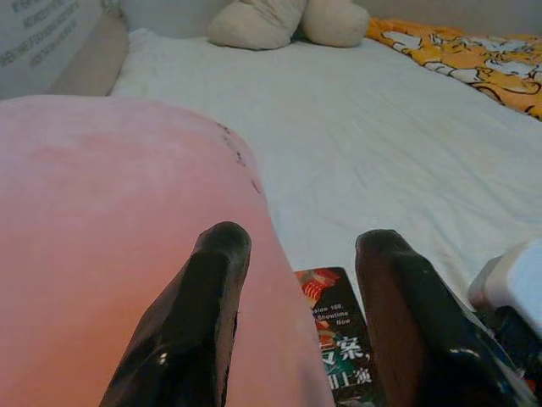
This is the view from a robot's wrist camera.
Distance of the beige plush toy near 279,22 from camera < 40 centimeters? No
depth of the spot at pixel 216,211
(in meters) Roughly 0.173 meters from the viewpoint.
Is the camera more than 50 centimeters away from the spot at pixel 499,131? Yes
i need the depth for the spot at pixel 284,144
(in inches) Around 19.8 inches.
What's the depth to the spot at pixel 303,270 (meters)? Somewhere near 0.301 meters.
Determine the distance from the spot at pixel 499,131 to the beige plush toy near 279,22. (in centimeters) roughly 62.4 centimeters
